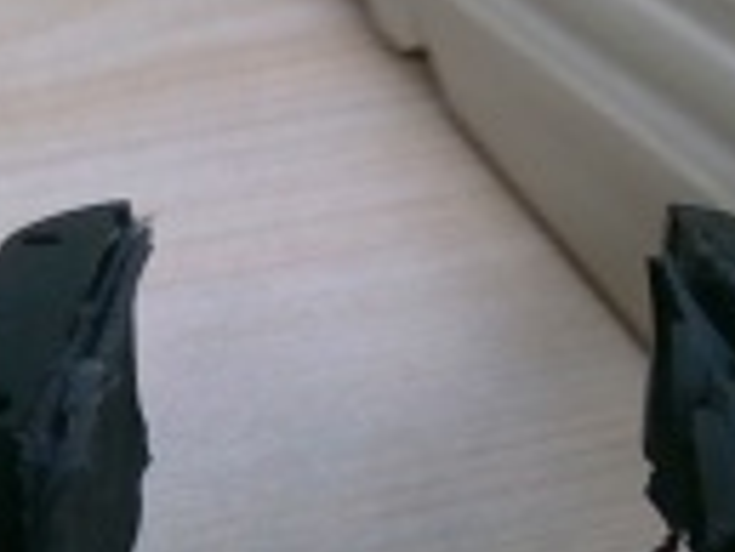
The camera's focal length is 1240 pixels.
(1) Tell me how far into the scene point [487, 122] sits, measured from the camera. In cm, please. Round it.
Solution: Depth: 15 cm.
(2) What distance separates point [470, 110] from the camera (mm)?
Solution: Maybe 155 mm.
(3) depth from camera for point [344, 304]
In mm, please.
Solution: 146 mm from the camera.
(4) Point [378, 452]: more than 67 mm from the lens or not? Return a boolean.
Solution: true
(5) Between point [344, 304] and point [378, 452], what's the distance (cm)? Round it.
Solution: It comes to 2 cm.
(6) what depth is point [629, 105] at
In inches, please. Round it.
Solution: About 5 in.
